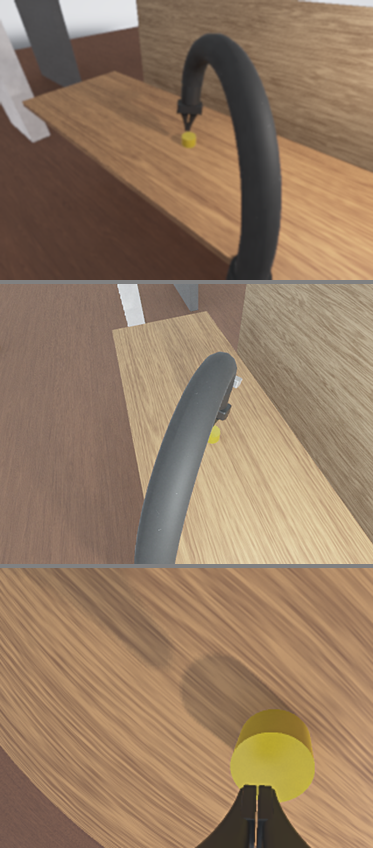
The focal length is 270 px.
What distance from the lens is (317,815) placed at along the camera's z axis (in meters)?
0.199

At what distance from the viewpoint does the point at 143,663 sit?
7.93 inches

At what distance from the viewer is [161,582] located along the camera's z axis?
0.577ft

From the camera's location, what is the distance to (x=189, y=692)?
0.197 meters

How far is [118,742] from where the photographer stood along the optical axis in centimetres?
23.8

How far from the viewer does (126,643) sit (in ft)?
0.659

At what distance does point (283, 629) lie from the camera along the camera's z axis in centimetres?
15.9

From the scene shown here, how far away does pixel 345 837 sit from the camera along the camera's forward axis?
199 millimetres
